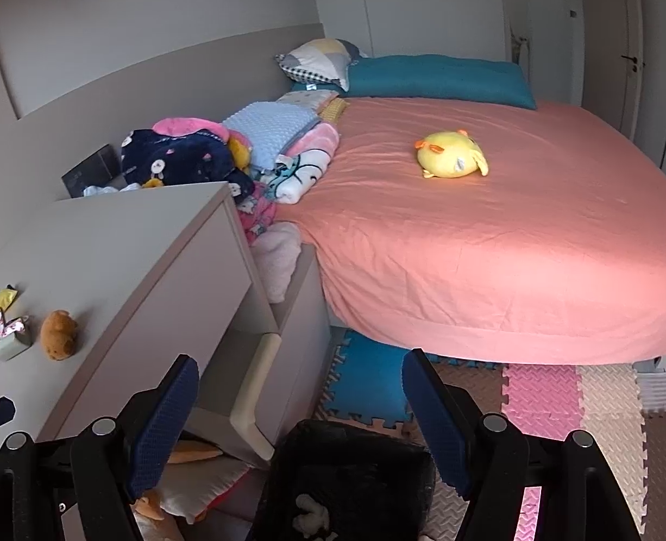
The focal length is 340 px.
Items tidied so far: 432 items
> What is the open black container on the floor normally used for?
Holding trash
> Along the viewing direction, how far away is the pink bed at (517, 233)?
71.2 centimetres
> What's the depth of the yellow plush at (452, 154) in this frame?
86.6 centimetres
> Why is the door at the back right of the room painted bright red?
It isn't red; it's a pale, greyish colour.
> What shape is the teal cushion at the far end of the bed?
Long and roughly rectangular
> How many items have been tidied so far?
So far, 432 items have been tidied.
